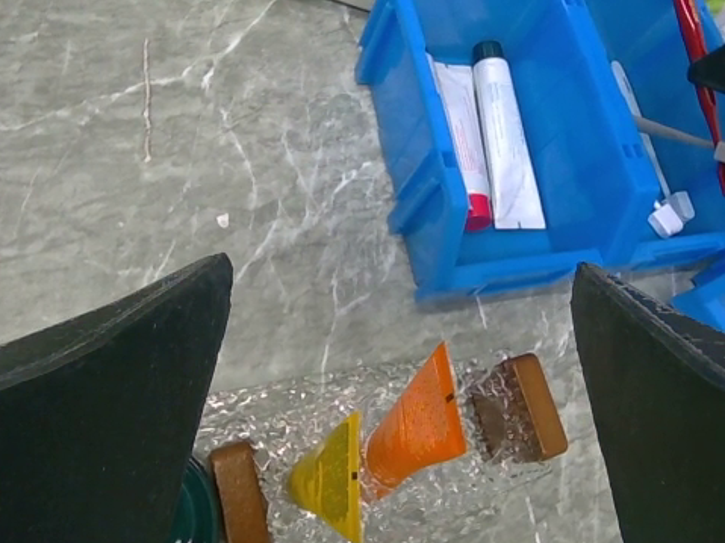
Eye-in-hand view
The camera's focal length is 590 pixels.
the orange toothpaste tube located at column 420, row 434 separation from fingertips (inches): 5.6
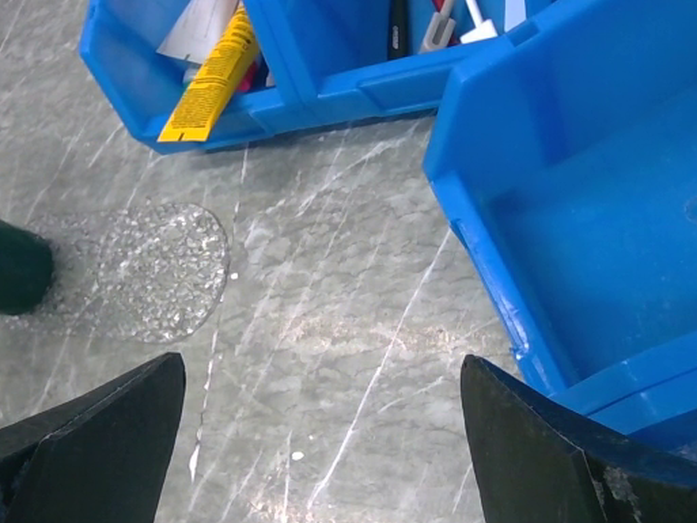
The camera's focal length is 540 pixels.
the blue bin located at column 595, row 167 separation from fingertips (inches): 9.2
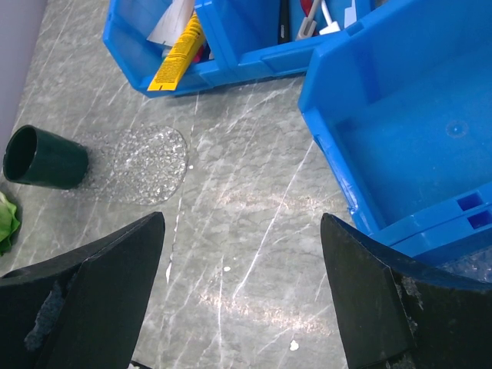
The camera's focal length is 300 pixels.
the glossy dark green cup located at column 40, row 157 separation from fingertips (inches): 16.4
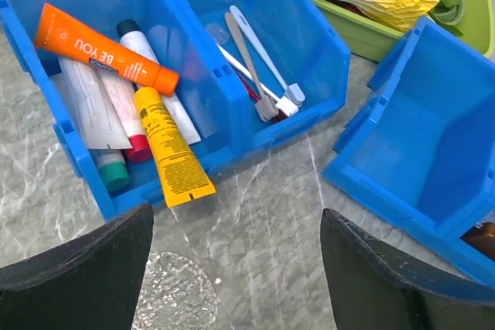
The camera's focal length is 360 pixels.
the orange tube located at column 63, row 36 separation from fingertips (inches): 13.0
